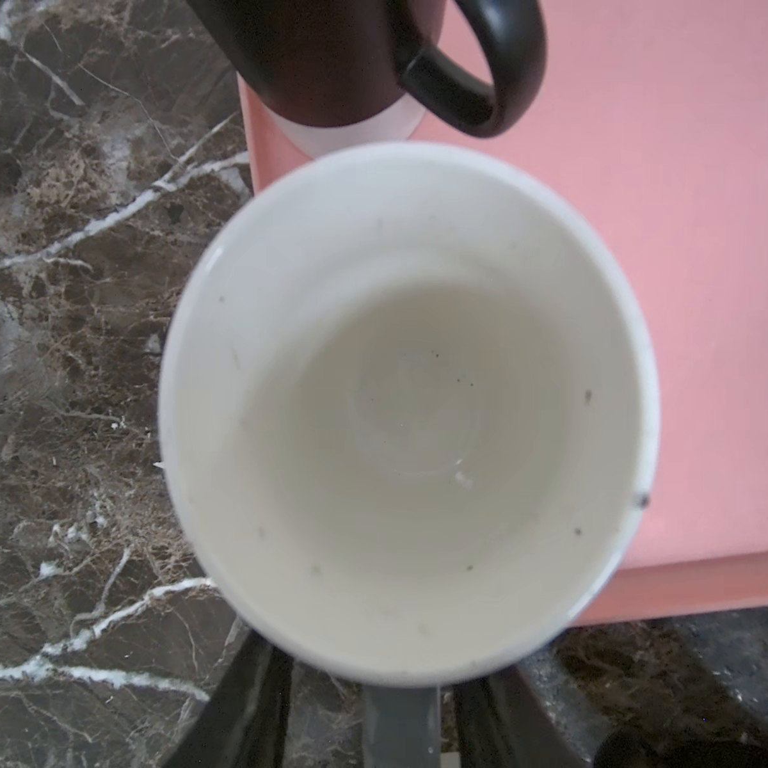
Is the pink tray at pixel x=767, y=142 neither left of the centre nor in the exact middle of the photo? yes
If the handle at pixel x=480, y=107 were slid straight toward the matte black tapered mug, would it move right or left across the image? left
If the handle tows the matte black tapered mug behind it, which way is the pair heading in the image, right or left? right
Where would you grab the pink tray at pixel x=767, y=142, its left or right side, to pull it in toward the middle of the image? left
